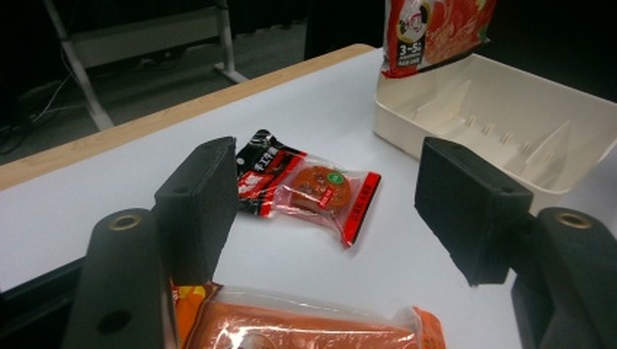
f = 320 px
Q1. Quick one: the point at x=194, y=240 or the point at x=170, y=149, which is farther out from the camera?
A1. point at x=170, y=149

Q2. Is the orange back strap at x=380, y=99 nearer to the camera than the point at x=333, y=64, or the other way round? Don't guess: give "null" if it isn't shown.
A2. null

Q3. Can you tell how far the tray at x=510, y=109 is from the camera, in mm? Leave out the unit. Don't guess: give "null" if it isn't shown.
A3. 400

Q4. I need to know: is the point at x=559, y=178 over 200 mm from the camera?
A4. Yep

